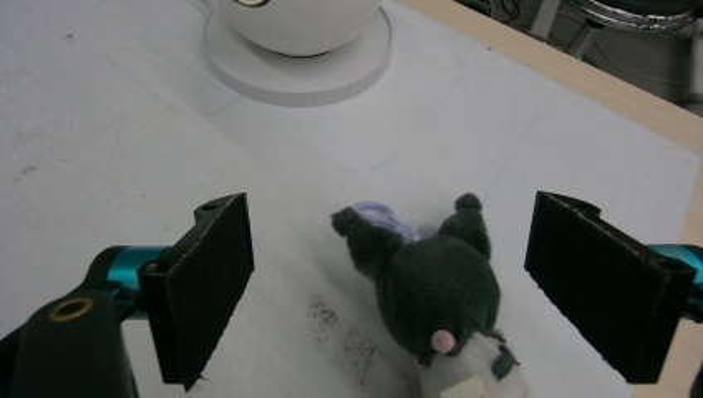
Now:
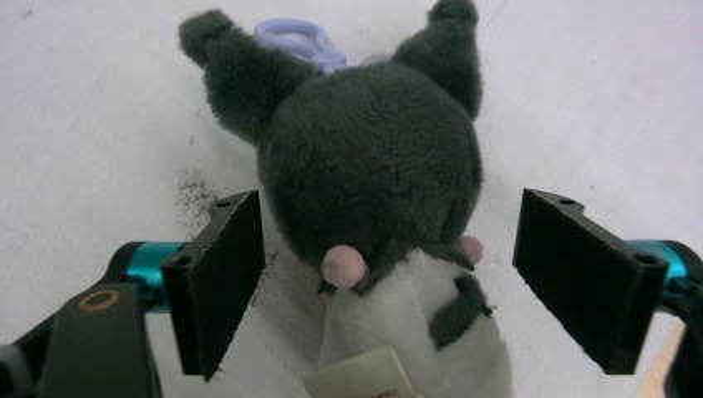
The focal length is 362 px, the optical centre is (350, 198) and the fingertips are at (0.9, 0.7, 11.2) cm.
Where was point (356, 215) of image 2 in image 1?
[447, 314]
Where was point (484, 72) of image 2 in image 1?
[490, 235]
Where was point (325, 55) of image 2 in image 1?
[401, 226]
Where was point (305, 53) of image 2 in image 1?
[390, 226]
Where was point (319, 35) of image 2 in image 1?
[390, 212]
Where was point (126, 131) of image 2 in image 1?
[272, 271]
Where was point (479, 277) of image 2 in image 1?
[509, 344]
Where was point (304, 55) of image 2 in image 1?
[389, 227]
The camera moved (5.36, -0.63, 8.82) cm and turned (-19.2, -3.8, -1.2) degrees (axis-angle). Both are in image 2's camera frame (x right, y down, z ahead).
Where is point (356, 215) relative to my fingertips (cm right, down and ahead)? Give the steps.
Same point in image 1: (447, 314)
Lens distortion: small
Without the rotation = (447, 314) rotated by (19.2, 3.8, 1.2) degrees = (467, 192)
Parallax in x = 467 - 356 = 111 px
Pixels from centre = 467 - 350 = 117 px
Depth = (focal length · move right - pixels from centre · move ahead) / parallax = (362 · 5.36 - 117 · 8.82) / 111 = (1940.32 - 1031.94) / 111 = 908.38 / 111 = 8.2 cm
Right of the camera = (x - centre x) · depth / focal length = (356 - 350) · 8.2 / 362 = 0.1 cm
Down from the camera = (y - centre y) · depth / focal length = (215 - 198) · 8.2 / 362 = 0.4 cm
From the fingertips = (right, down, depth) - fingertips = (0.1, 0.4, 8.2) - (0.9, 0.7, 11.2) = (-0.8, -0.3, -3.0) cm
Between the fingers? maybe
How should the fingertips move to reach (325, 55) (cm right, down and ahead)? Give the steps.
Same point in image 1: (401, 226)
Lens distortion: small
Without the rotation = (401, 226) rotated by (19.2, 3.8, 1.2) degrees = (429, 103)
Parallax in x = 429 - 325 = 104 px
Pixels from centre = 429 - 350 = 79 px
Depth = (focal length · move right - pixels from centre · move ahead) / parallax = (362 · 5.36 - 79 · 8.82) / 104 = (1940.32 - 696.78) / 104 = 1243.54 / 104 = 12.0 cm
Right of the camera = (x - centre x) · depth / focal length = (325 - 350) · 12.0 / 362 = -0.8 cm
Down from the camera = (y - centre y) · depth / focal length = (55 - 198) · 12.0 / 362 = -4.7 cm
From the fingertips = (right, down, depth) - fingertips = (-0.8, -4.7, 12.0) - (0.9, 0.7, 11.2) = (-1.7, -5.4, 0.8) cm
Between the fingers? no
